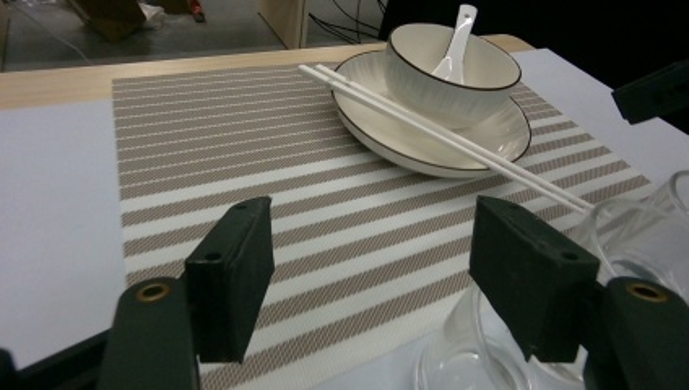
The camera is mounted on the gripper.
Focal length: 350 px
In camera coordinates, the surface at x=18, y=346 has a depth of 6 inches.
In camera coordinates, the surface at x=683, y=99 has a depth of 8 inches.
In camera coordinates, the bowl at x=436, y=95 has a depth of 10 inches.
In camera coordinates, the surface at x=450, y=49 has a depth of 13 inches.
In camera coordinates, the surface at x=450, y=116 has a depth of 11 inches.
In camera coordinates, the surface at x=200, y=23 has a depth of 72 inches.
